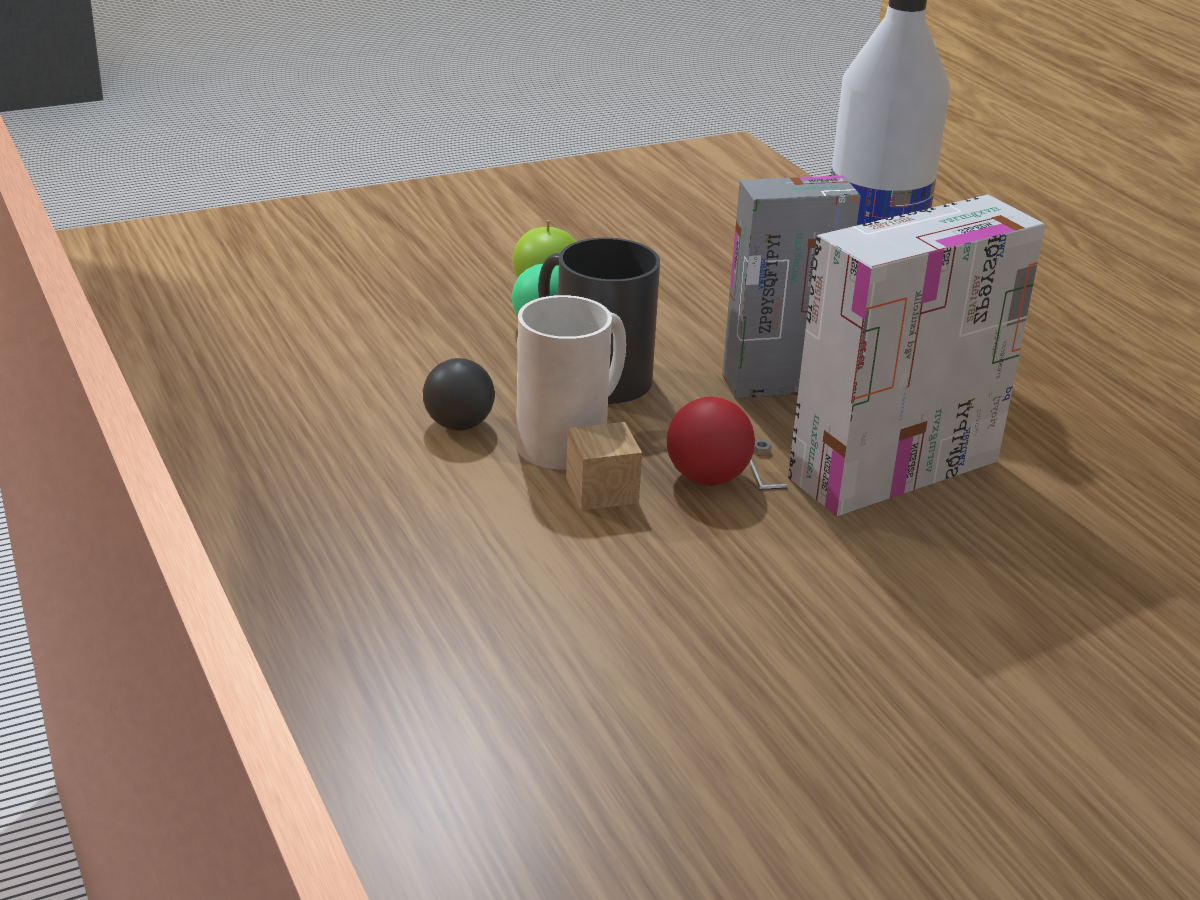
**Question:** how far away is the block at (603, 465) from the surface at (746, 274)
Round it.
**Answer:** Around 0.2 meters.

**Question:** Determine whether the ball at (458, 394) is located at a distance greater than 2 meters from the camera.
**Answer:** no

**Question:** Find the depth of the box at (777, 276). Round it.
**Answer:** The depth is 1.3 meters.

**Question:** How far away does the block at (603, 465) sit from the point where this was shot? Round it.
**Answer:** Approximately 1.2 meters.

**Question:** Along the viewing direction, how far away is the surface at (522, 393)? Round it.
**Answer:** 1.2 meters from the camera.

**Question:** Farther one, the surface at (587, 258) or the surface at (831, 576)?
**Answer:** Probably the surface at (587, 258).

**Question:** what depth is the surface at (971, 359) at
Round it.
**Answer:** The surface at (971, 359) sits about 1.2 meters away.

**Question:** As seen in the photo, which lies farther from the camera: the surface at (796, 305) or the surface at (451, 263)?
**Answer:** Probably the surface at (451, 263).

